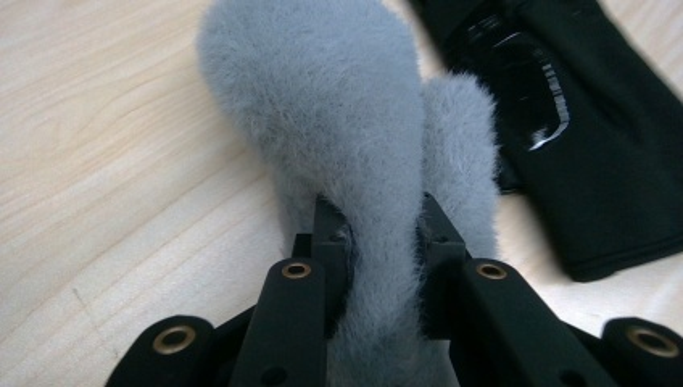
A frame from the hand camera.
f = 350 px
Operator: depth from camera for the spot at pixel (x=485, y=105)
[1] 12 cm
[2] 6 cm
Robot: 1
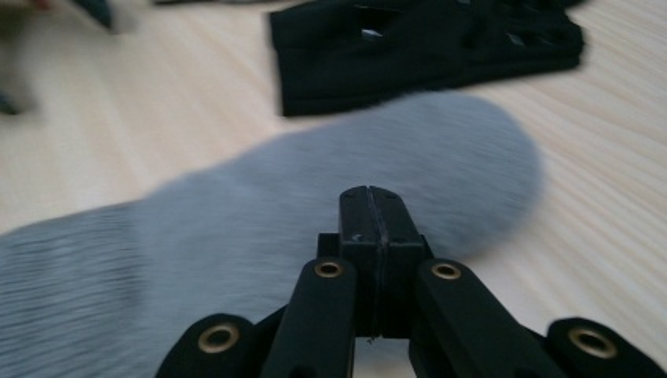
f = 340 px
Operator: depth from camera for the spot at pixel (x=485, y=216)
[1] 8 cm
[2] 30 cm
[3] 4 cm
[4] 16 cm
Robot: 4
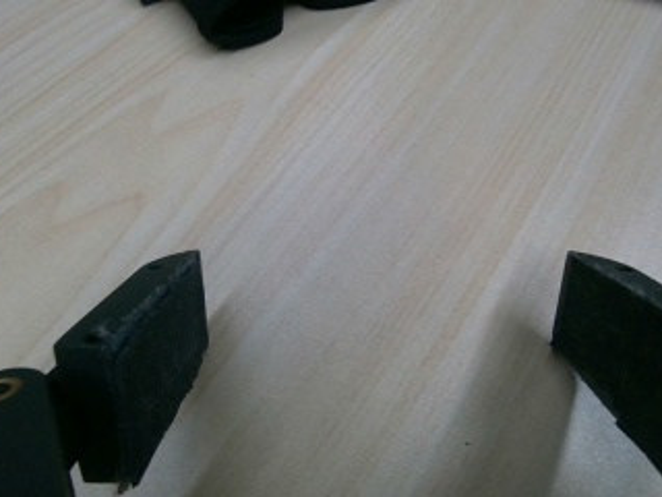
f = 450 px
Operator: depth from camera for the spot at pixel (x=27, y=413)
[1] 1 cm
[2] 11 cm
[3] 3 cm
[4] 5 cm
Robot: 4
